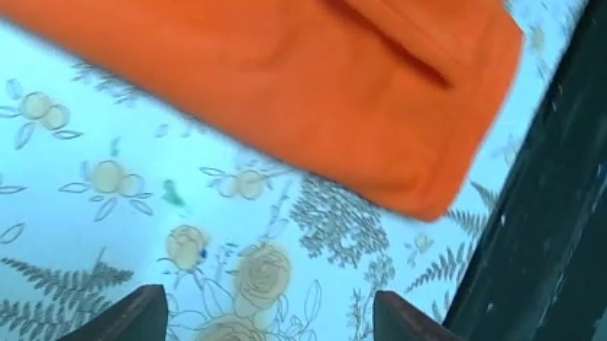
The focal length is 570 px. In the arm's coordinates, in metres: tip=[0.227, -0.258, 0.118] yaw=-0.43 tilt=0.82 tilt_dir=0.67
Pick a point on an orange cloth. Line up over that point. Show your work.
Orange cloth: at (323, 18)
Where the gripper would land: (165, 239)
Offset right in the image: about 0.068 m
Offset up in the image: about 0.093 m
Image right, in the arm's axes = (cos(yaw), sin(yaw)) = (cos(-0.43), sin(-0.43)) = (0.909, -0.417)
Image up, in the arm's axes = (-sin(yaw), cos(yaw)) = (0.417, 0.909)
Move = offset right * image right + offset up * image up = 0.068 * (0.909, -0.417) + 0.093 * (0.417, 0.909) = (0.101, 0.056) m
Goal = tip + move = (0.227, -0.258) + (0.101, 0.056) = (0.328, -0.202) m
Distance to move = sqrt(0.101^2 + 0.056^2) = 0.115 m
Already lined up (within 0.02 m)? 0.115 >= 0.02, so no
